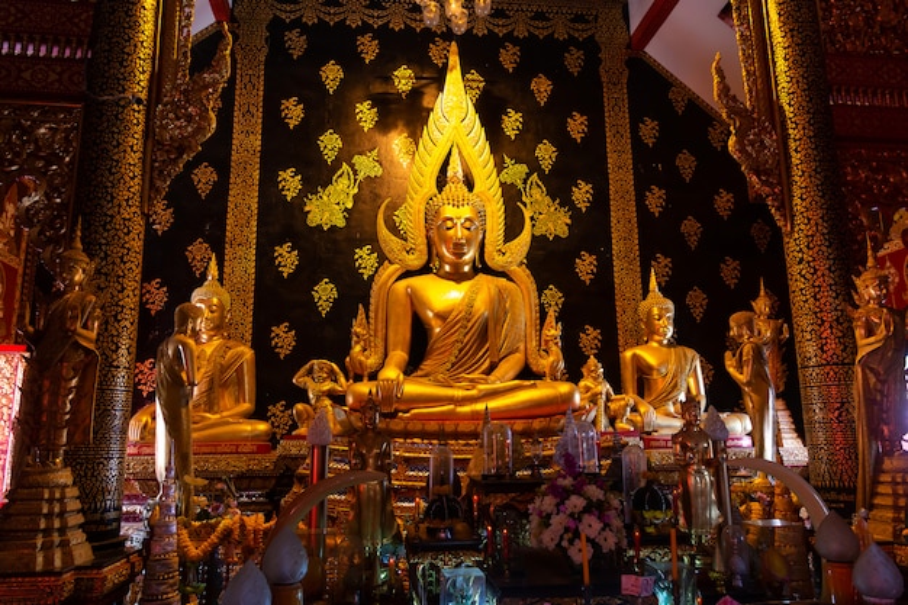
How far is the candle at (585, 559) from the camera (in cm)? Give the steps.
Opposite edges: (583, 532), (587, 587)
True size ≈ 17.1 cm
Size in the image = √((587 − 583)² + (587 − 532)²) = 55 px
Focal length ≈ 700 px
Depth = focal length × true size ÷ size in the image = 700 × 17.1 ÷ 55 = 217.6 cm
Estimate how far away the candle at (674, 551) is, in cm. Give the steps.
Opposite edges: (672, 527), (675, 582)
True size ≈ 17.5 cm
Size in the image = √((675 − 672)² + (582 − 527)²) = 55 px
Depth = focal length × true size ÷ size in the image = 700 × 17.5 ÷ 55 = 222.7 cm
